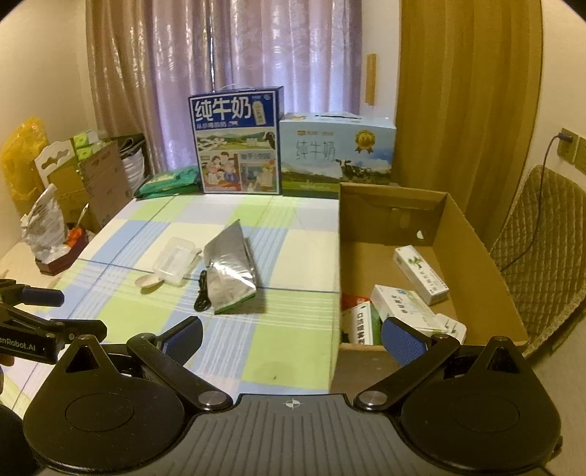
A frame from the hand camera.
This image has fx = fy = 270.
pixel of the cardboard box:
(x=473, y=256)
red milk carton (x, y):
no red milk carton in view
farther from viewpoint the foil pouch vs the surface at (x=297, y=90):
the surface at (x=297, y=90)
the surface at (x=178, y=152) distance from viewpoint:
163 cm
